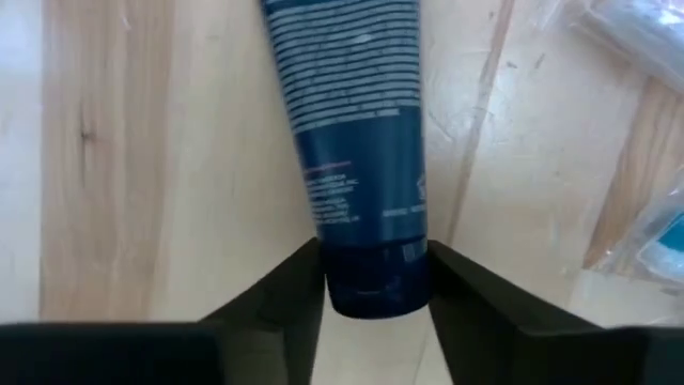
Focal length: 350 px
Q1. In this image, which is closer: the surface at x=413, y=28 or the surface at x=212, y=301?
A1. the surface at x=413, y=28

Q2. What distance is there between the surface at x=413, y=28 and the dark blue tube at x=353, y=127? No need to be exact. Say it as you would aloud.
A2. three centimetres

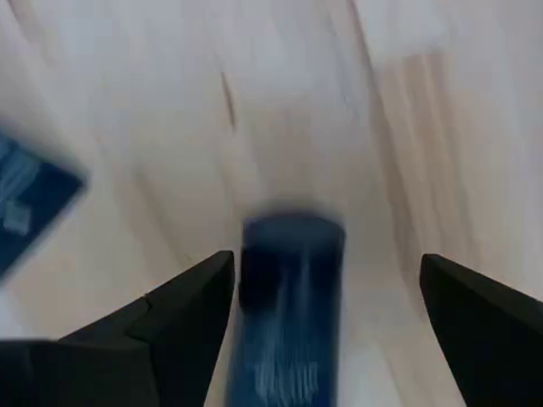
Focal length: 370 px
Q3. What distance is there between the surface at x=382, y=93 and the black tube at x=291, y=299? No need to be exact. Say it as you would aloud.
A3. seven centimetres

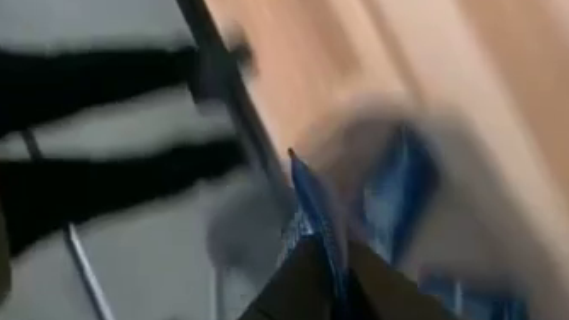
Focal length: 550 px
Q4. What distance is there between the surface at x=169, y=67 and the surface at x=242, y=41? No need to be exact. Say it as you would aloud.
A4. ninety-five centimetres

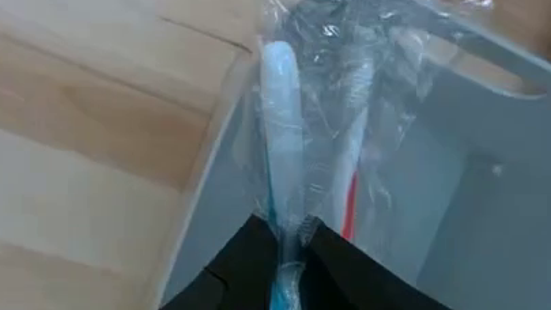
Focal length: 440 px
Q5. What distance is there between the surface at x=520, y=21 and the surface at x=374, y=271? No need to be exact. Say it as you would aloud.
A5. nineteen centimetres

